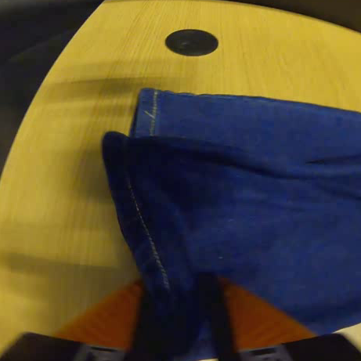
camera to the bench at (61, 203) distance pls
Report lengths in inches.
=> about 6 inches
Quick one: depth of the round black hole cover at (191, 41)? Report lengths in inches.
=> about 9 inches
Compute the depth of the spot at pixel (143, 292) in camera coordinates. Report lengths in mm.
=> about 119 millimeters
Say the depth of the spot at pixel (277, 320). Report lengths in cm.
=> about 8 centimeters
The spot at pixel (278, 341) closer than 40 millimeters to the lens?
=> no
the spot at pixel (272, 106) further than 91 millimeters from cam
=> yes
